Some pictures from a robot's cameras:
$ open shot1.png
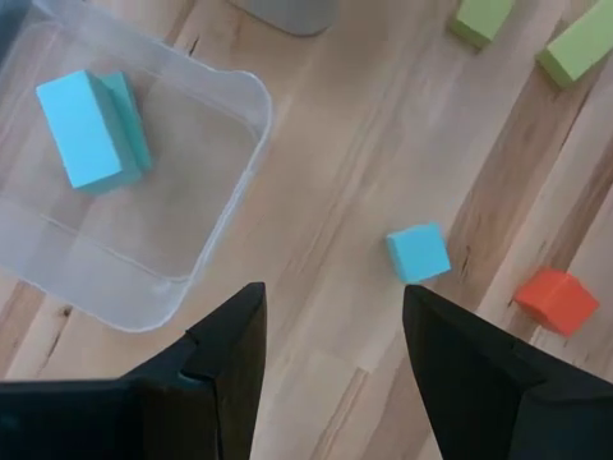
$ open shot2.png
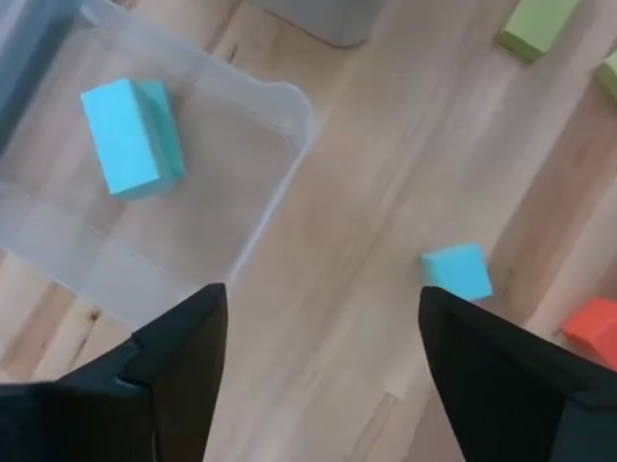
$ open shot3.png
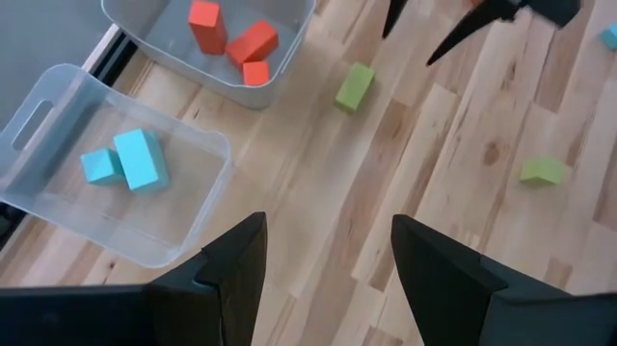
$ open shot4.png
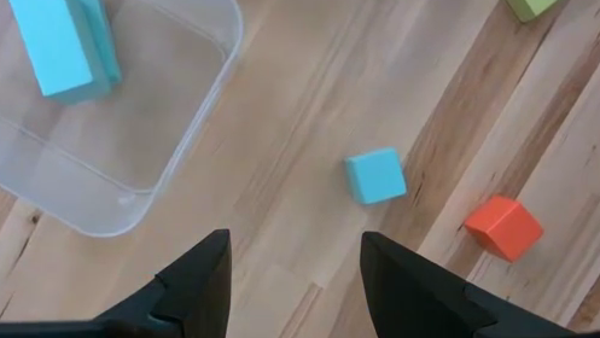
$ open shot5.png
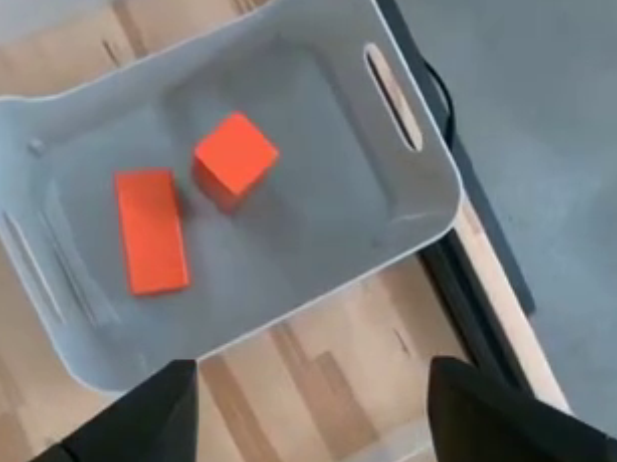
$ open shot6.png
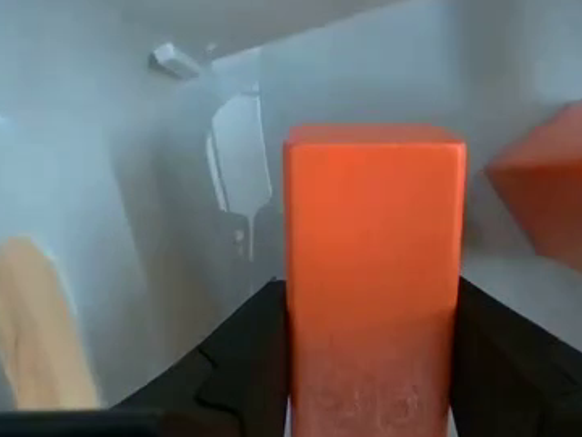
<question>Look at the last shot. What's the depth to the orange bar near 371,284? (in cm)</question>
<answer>8.6</answer>
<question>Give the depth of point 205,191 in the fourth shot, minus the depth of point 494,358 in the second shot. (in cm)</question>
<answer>19.2</answer>
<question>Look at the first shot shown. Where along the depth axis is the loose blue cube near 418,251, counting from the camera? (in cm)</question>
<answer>25.0</answer>
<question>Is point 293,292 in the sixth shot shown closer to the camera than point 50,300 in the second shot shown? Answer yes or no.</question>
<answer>Yes</answer>
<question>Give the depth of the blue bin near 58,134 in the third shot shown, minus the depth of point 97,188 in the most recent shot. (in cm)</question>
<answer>22.6</answer>
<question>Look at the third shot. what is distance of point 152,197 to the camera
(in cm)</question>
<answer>35.9</answer>
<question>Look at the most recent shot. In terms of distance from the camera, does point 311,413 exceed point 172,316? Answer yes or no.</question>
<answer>No</answer>
